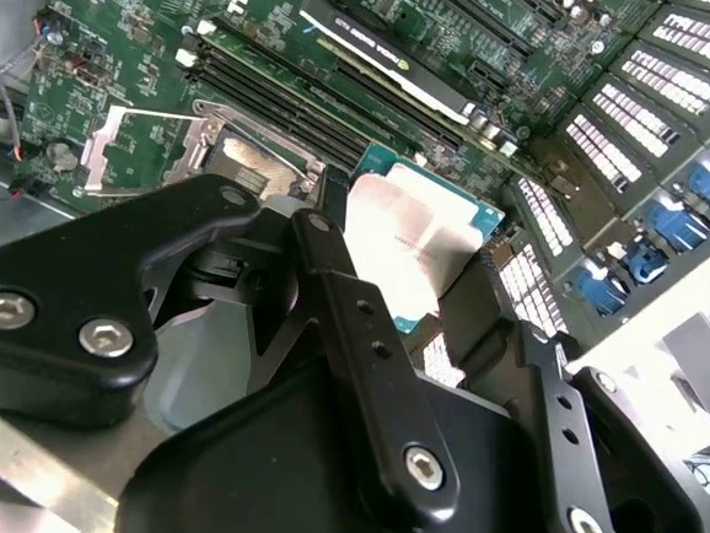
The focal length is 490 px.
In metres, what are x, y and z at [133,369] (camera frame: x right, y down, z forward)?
(-0.029, 0.014, 0.064)

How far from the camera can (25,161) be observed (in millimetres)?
325

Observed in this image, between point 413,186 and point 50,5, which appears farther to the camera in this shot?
point 50,5

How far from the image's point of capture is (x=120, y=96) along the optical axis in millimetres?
298

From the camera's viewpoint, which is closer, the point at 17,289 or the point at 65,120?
the point at 17,289

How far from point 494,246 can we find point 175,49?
9.17 inches

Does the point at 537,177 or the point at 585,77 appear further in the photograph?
the point at 585,77

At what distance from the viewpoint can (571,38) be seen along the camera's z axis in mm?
266

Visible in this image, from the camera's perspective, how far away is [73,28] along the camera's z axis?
0.277 m

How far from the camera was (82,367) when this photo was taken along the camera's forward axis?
0.199ft

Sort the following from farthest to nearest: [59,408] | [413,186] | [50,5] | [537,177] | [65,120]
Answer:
[65,120]
[50,5]
[537,177]
[413,186]
[59,408]

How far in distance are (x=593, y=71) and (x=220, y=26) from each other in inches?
8.32

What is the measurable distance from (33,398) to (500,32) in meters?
0.276

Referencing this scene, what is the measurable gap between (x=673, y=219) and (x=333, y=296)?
0.172 m

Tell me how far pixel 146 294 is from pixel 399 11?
234mm

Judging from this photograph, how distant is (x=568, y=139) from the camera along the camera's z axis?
276 mm

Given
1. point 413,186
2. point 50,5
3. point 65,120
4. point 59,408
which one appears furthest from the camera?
point 65,120

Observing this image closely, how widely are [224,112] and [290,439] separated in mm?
269

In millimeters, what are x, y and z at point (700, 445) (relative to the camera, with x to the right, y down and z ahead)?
(356, 184, 494)

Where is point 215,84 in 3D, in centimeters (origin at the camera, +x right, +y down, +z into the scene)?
(-8.3, -10.8, 28.8)

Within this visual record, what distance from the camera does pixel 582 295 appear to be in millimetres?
220

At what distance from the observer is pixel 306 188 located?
0.324 m

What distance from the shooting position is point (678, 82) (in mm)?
217
